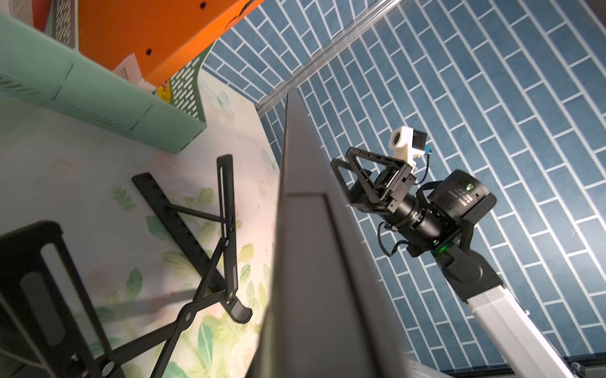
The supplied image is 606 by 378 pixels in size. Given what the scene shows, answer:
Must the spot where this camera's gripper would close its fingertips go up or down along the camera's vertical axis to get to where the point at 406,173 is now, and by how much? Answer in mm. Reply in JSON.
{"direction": "up", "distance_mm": 83}

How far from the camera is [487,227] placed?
544 mm

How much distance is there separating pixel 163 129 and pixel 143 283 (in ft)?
0.684

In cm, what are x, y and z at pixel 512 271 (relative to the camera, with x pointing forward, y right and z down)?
(52.4, 53.4, 16.7)

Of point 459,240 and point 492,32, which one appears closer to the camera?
point 459,240

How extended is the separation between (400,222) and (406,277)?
1.274ft

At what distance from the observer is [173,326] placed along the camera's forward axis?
0.755 ft

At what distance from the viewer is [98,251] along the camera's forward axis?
0.240 metres

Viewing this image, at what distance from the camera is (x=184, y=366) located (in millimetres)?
273

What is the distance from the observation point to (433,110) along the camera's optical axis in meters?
0.591

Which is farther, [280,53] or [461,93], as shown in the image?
[280,53]

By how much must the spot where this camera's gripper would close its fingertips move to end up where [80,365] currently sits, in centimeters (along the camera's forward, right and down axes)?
(4.3, -14.2, 5.1)

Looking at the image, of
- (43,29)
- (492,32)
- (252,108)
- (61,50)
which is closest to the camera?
(61,50)

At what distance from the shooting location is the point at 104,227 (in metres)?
0.254

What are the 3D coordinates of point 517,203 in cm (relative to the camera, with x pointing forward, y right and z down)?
(51.9, 54.1, 0.9)

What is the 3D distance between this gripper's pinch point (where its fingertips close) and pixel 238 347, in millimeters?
320

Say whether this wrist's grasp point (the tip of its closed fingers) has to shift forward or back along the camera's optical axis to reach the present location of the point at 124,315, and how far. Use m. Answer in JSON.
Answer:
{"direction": "forward", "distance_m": 0.143}

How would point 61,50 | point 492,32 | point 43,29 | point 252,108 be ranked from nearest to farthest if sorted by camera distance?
1. point 61,50
2. point 43,29
3. point 492,32
4. point 252,108

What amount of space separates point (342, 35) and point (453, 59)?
32.0 centimetres

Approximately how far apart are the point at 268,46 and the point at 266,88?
151 millimetres

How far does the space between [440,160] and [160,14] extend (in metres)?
0.661

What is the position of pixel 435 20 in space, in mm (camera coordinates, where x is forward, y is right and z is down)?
(581, 378, -461)

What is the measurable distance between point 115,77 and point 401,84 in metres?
0.666

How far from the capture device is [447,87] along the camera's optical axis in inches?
22.61

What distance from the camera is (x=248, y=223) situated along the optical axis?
1.591 ft

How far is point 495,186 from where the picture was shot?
53.6 cm

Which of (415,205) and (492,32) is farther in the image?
(492,32)
